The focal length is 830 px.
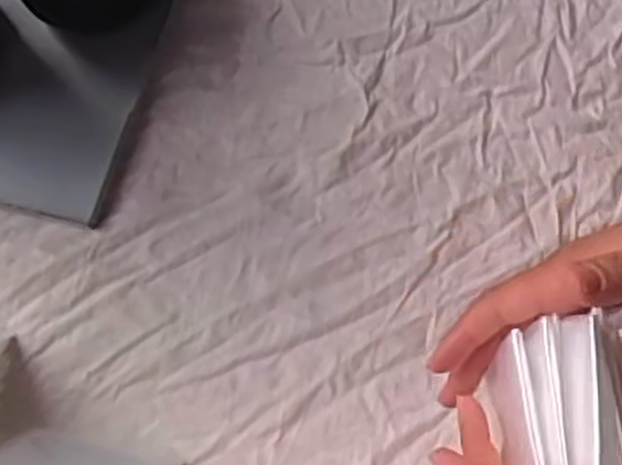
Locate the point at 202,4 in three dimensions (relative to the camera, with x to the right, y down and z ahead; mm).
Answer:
(-66, -139, 503)

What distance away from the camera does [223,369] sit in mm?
441

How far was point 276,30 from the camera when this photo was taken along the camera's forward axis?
49.0 centimetres

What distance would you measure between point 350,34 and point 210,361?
0.202 metres

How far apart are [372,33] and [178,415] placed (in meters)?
0.239

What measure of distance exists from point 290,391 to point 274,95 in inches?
6.61

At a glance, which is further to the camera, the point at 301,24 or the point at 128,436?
the point at 301,24

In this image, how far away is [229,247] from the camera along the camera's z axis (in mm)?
458

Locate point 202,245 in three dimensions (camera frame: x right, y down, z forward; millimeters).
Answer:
(-59, 7, 460)

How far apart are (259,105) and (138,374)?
16.2 centimetres

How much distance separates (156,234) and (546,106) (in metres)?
0.231

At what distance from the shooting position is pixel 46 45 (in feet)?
1.650

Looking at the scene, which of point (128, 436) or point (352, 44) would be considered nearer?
point (128, 436)

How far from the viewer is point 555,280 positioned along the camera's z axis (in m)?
0.352

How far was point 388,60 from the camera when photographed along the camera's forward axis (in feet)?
1.569

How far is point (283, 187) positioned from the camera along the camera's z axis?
1.529 feet

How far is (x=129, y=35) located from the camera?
19.55 inches

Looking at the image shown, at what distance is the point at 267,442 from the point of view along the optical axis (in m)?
0.430

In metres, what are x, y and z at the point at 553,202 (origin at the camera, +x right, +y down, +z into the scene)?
(0.134, -0.017, 0.447)

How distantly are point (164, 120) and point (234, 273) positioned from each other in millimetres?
102
